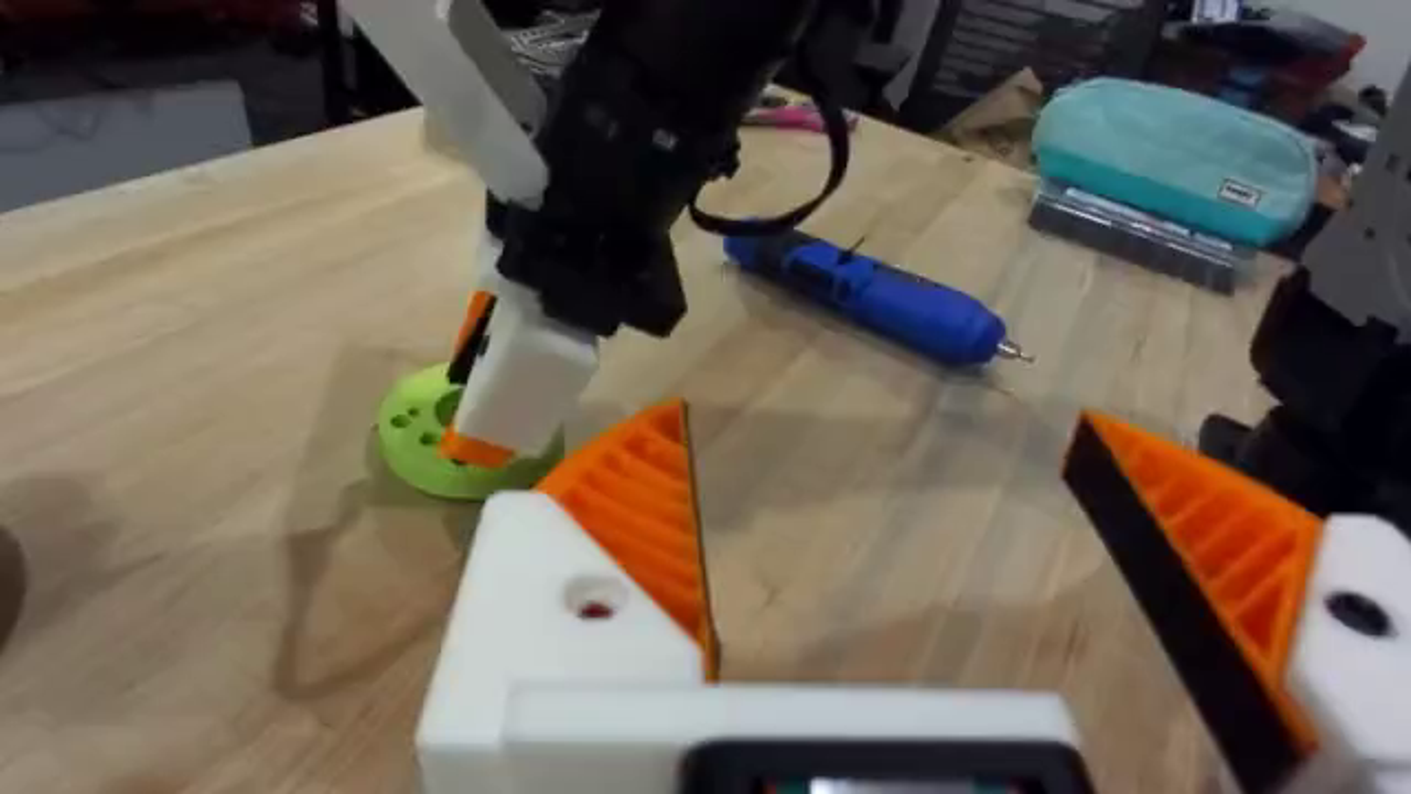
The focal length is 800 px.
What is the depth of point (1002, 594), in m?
0.39
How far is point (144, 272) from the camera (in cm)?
47.7
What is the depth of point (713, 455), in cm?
43.2
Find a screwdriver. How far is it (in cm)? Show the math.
Location: (894, 301)
Endpoints: (867, 326), (894, 268)
Span in pixels = √((894 - 867)² + (326 - 268)²) = 64 px
Actual span ≈ 4.3 cm
Depth = focal length × actual span / span in pixels = 800 × 4.3 / 64 = 53.8 cm
